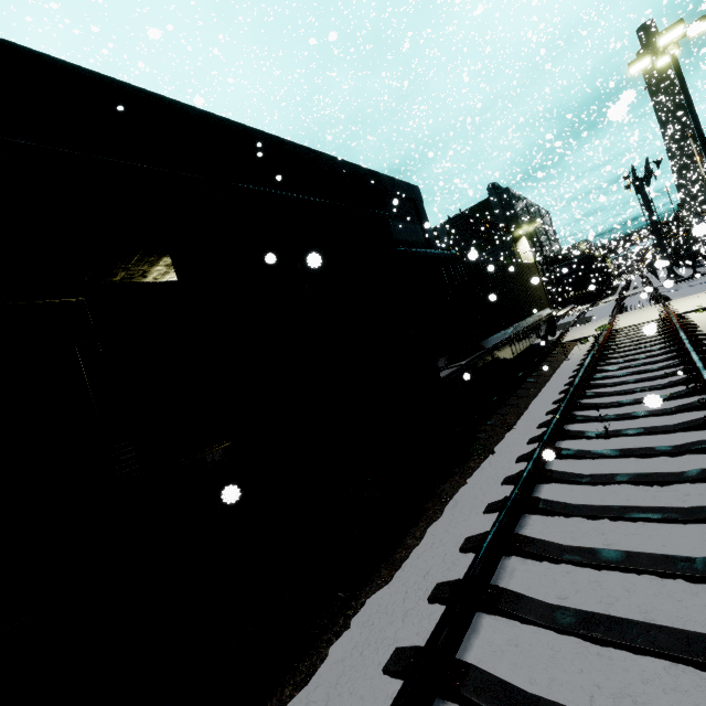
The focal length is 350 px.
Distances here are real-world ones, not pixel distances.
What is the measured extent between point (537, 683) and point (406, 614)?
127cm

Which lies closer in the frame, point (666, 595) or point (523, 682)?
point (523, 682)

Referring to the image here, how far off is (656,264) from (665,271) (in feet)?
223

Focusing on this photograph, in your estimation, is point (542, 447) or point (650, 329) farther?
point (542, 447)

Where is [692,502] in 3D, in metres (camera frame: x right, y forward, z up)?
(3.36, 3.50, -1.48)

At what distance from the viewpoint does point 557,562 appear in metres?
3.28

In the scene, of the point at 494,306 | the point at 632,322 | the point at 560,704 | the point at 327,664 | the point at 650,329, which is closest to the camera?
the point at 560,704

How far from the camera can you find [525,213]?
144 ft

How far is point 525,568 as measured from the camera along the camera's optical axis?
3.35 meters

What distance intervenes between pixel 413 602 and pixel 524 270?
15.7m

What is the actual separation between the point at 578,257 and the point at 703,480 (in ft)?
129

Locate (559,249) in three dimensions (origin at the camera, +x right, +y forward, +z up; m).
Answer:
(33.51, 57.19, 16.71)

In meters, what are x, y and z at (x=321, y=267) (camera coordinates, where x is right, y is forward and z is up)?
(-0.47, 5.23, 1.27)

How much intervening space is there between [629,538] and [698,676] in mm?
1366

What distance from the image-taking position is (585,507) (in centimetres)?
389

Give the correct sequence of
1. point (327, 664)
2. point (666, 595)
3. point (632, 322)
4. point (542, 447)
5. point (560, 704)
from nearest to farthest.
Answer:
point (560, 704) → point (666, 595) → point (327, 664) → point (542, 447) → point (632, 322)

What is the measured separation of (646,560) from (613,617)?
27.6 inches

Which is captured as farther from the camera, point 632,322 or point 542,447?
point 632,322

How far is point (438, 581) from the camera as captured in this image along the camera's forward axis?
361 cm

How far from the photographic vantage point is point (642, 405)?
20.7 feet

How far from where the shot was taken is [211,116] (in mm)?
10773

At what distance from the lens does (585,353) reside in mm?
12477

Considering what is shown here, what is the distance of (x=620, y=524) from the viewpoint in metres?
3.55
